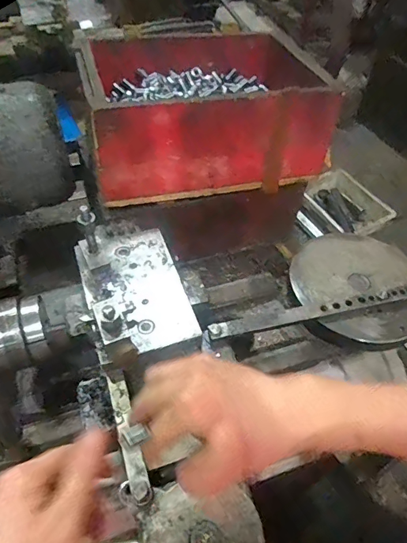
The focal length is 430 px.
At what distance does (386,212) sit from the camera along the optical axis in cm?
87.4

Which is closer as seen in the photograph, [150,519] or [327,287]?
[150,519]

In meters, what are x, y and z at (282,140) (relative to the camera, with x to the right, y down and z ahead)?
(0.119, -0.195, 0.648)

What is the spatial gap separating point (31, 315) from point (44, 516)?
0.22 metres

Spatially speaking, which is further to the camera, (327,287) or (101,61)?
(101,61)

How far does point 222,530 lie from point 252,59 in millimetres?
738

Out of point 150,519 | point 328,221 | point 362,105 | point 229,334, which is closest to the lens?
point 150,519

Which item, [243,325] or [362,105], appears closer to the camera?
[243,325]

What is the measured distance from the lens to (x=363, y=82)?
2.55 meters

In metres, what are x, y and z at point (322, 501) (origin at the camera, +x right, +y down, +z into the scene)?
(0.165, 0.318, 0.600)

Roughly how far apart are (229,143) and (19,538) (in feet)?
1.73

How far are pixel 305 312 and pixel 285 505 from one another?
27.9cm

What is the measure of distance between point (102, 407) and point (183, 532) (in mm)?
160

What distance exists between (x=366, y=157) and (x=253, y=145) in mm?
1750

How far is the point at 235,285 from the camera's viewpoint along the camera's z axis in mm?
630

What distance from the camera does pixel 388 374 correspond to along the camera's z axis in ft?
2.02

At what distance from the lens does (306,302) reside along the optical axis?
1.914ft

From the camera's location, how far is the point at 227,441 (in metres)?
0.27

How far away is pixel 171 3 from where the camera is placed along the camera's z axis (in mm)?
1141

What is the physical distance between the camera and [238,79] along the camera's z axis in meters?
0.78

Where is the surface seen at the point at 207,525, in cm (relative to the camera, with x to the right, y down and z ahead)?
(0.4, 22.6, 38.3)

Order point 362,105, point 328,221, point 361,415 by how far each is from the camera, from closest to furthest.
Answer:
point 361,415
point 328,221
point 362,105

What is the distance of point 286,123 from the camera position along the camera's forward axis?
2.052 feet
